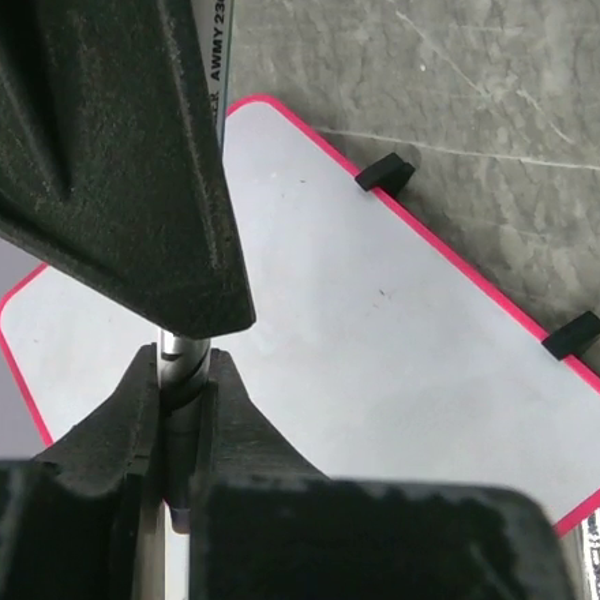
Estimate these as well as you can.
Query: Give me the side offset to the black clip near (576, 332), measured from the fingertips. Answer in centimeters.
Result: My estimate is 19.1 cm to the right.
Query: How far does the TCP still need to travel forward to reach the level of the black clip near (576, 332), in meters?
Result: It's 0.097 m.
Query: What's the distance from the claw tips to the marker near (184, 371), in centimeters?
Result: The fingertips are 3.8 cm from the marker near (184, 371).
